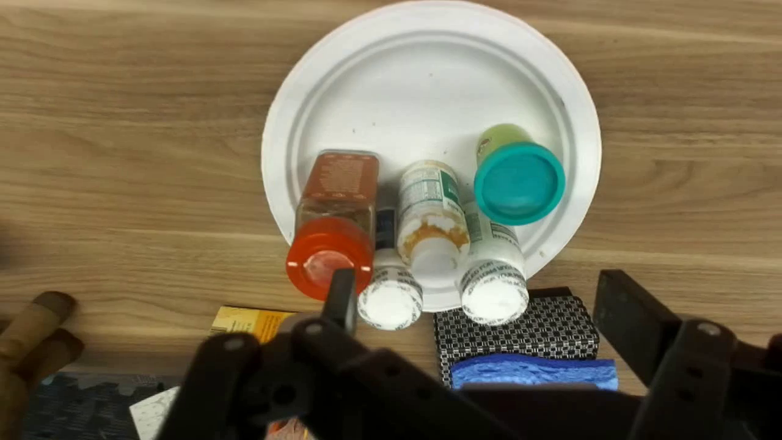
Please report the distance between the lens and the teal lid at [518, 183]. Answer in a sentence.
The distance between the lens and the teal lid at [518, 183] is 25.3 cm.
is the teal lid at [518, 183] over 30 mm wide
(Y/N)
Y.
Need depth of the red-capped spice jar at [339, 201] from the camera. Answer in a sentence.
The distance between the lens and the red-capped spice jar at [339, 201] is 24.8 cm.
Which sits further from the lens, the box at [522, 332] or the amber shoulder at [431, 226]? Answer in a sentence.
Ranking the amber shoulder at [431, 226] and the box at [522, 332] by depth, the farther comes out as the box.
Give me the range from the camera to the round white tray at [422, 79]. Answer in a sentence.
The range from the camera to the round white tray at [422, 79] is 28.0 cm.
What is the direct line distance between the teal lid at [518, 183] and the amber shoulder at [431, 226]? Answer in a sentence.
As the crow flies, the teal lid at [518, 183] to the amber shoulder at [431, 226] is 5.6 cm.
